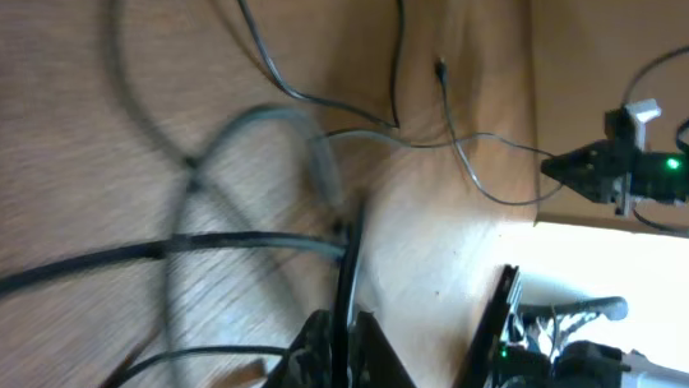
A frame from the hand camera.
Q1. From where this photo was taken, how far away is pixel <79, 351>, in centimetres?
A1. 15.2 centimetres

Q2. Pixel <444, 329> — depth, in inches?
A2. 18.2 inches

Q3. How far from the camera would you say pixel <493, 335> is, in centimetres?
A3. 57.2 centimetres

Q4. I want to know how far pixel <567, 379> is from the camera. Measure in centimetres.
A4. 49.5 centimetres

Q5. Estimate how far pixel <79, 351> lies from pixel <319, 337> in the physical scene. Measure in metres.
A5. 0.122 metres

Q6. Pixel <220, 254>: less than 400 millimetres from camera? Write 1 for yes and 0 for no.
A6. 1

